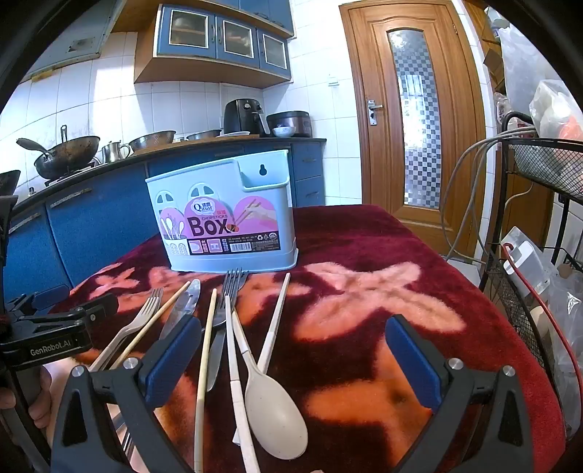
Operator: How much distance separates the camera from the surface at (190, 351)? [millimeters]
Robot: 89 mm
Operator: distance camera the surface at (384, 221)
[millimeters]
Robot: 407 mm
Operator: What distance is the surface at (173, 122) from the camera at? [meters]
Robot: 1.040 m
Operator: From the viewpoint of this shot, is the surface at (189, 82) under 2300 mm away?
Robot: yes
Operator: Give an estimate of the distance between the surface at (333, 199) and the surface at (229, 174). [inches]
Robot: 59.8 in
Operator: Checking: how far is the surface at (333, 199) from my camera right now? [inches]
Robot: 65.3 in
